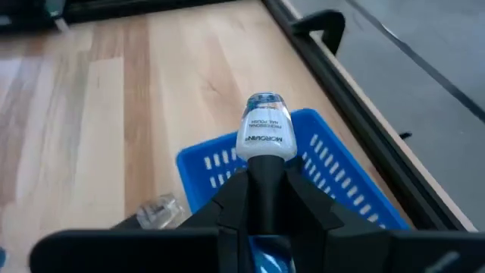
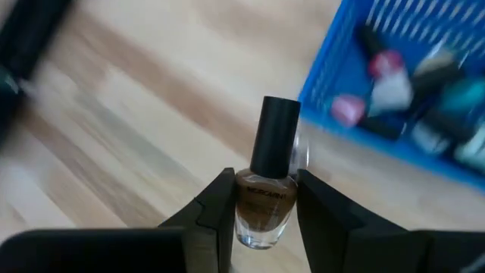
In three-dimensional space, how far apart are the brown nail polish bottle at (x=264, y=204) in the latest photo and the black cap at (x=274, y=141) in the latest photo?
2.4 cm
